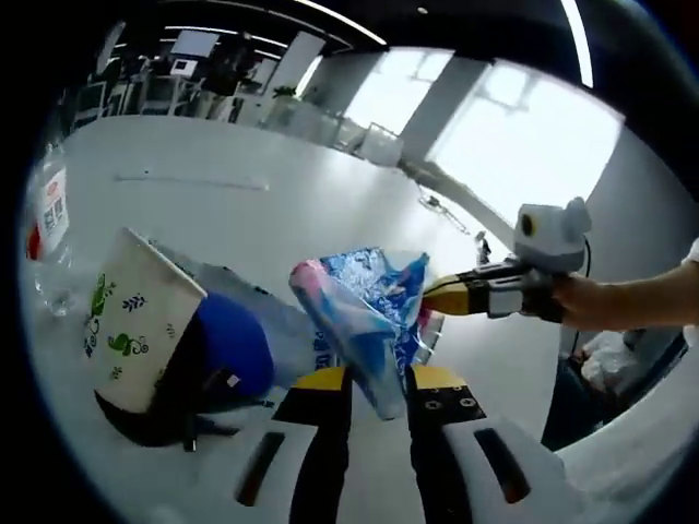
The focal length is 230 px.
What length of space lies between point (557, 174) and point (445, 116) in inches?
58.00

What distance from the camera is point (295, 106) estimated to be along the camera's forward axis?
1.538 m

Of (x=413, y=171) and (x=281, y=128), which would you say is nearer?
(x=281, y=128)

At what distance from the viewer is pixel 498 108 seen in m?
1.798

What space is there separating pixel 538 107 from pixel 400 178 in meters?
1.956

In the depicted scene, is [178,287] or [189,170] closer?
[178,287]

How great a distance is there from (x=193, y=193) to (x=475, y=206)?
228.4 centimetres

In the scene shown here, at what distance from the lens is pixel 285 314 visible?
0.187 metres

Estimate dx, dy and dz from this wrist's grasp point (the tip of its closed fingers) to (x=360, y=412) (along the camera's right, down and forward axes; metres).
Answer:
(-0.007, 0.065, 0.038)

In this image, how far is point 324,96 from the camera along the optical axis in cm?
410.1

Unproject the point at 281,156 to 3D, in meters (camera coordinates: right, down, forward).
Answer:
(-0.250, -0.307, 0.542)

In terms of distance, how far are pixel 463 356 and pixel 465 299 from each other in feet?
0.435

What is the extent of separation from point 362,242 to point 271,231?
0.154 m

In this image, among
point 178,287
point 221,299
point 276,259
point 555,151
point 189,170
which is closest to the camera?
point 178,287

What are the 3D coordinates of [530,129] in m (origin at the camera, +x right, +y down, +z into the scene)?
(1.561, -1.394, 1.589)

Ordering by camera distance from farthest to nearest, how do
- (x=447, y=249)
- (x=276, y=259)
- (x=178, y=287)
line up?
1. (x=447, y=249)
2. (x=276, y=259)
3. (x=178, y=287)

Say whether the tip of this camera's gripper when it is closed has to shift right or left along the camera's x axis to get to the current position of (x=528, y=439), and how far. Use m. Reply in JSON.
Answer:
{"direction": "right", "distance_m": 0.051}

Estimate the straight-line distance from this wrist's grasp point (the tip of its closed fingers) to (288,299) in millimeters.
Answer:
123

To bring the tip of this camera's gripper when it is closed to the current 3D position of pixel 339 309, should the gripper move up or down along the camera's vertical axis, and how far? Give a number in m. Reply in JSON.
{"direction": "up", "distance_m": 0.031}

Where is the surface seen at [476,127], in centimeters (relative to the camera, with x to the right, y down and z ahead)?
(114.7, -157.7, 202.8)

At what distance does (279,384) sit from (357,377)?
7.3 centimetres

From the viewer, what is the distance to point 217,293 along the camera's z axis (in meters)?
0.162

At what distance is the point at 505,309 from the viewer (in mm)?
194

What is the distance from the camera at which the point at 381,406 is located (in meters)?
0.113

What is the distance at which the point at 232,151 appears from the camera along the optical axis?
424 millimetres

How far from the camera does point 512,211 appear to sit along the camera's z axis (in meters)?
1.854

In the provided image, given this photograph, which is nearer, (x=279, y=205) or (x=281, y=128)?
(x=279, y=205)
